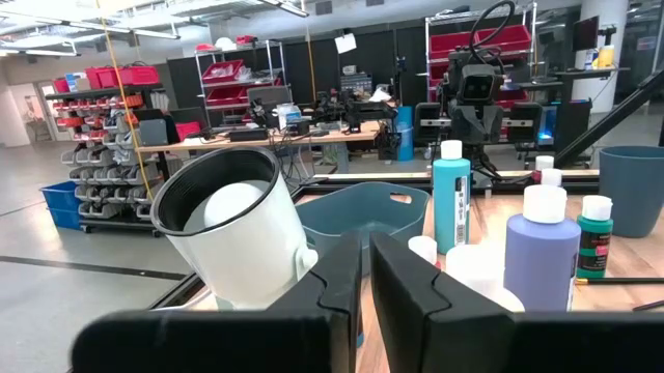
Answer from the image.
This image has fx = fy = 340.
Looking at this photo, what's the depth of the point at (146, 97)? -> 2671 mm.
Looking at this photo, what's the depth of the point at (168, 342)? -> 35 mm.
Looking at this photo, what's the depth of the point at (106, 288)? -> 2120 mm.
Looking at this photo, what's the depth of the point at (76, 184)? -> 3186 mm.
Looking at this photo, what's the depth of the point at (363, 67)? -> 4640 mm.
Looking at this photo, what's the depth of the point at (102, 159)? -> 2734 mm.
